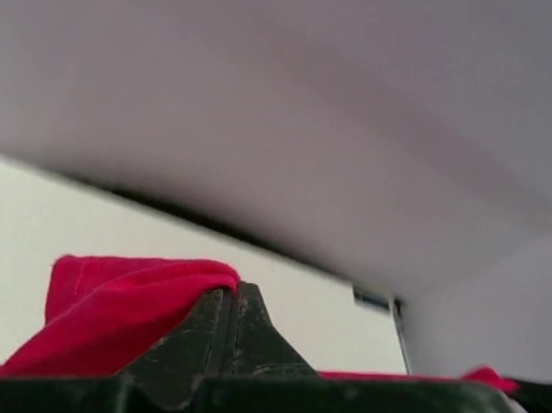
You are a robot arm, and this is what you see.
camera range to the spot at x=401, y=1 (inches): 24
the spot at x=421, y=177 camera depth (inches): 33
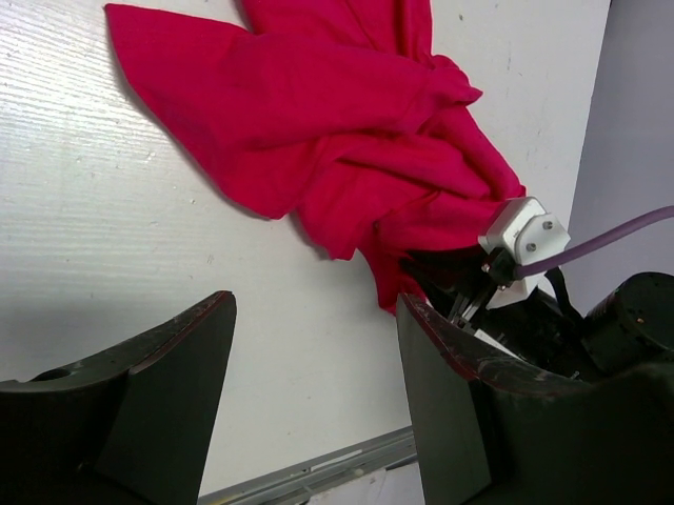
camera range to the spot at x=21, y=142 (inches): 9
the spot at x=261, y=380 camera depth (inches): 14
